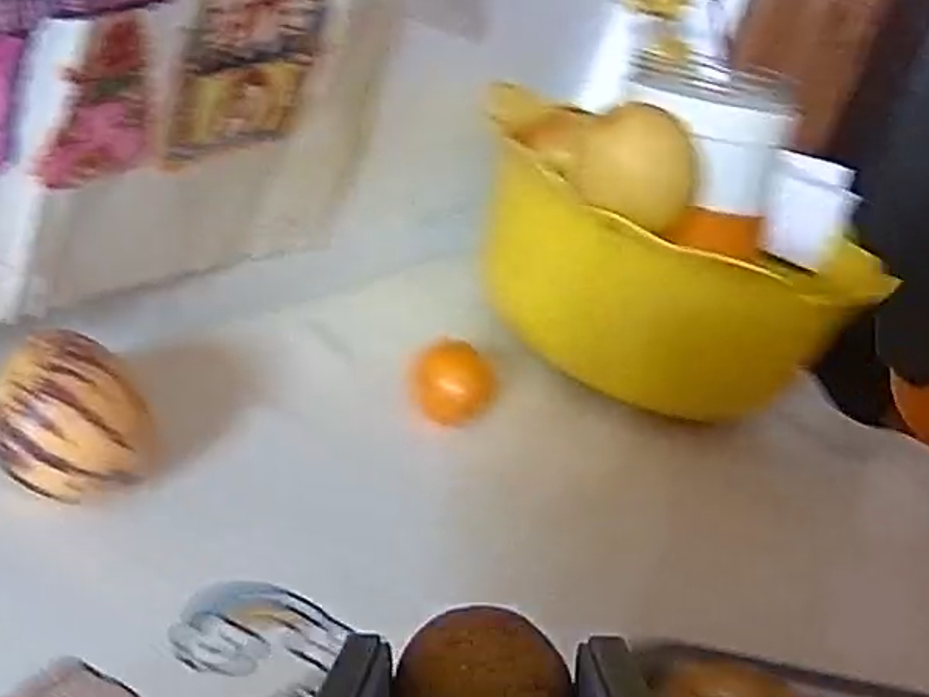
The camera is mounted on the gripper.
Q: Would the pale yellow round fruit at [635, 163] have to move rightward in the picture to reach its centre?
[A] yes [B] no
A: [B] no
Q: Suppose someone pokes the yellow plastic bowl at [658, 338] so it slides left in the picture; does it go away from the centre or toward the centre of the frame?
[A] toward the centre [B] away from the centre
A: [A] toward the centre
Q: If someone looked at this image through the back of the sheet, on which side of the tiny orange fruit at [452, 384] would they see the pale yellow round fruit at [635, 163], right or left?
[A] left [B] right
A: [A] left
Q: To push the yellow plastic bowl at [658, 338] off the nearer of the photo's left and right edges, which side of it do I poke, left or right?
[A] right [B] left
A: [B] left
